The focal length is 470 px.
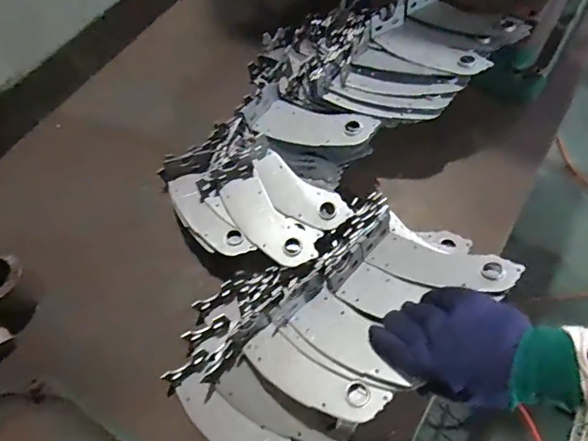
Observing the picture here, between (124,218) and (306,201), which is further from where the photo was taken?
(124,218)

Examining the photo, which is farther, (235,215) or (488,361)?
(235,215)

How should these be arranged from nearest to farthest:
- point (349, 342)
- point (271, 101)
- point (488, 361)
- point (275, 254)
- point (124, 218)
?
1. point (488, 361)
2. point (349, 342)
3. point (275, 254)
4. point (271, 101)
5. point (124, 218)

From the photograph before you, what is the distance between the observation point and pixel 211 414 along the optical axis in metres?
0.566

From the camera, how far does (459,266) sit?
56.7 centimetres

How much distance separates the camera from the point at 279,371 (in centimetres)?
54.5

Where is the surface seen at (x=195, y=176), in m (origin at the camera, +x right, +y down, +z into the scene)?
(-0.147, -0.066, 0.700)

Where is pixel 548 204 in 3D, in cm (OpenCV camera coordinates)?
(81.1, -5.0, 149.0)

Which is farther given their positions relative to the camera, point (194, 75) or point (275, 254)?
point (194, 75)

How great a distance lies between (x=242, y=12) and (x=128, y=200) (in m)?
0.411

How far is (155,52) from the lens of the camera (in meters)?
0.912

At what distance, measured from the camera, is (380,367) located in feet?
1.648

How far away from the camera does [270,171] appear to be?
0.681m

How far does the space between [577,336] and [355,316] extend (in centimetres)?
23.0

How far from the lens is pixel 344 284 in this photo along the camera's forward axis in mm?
596

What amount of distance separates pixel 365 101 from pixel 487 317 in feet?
1.222

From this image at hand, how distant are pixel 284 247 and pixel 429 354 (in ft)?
0.797

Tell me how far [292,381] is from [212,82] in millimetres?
600

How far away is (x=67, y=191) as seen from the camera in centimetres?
83.2

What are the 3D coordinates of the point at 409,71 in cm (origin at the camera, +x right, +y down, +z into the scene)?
(16.9, -21.8, 68.5)

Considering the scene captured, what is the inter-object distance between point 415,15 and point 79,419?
0.761 meters

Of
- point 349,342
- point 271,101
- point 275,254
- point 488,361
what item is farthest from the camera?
point 271,101

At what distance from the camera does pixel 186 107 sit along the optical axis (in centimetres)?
90.1
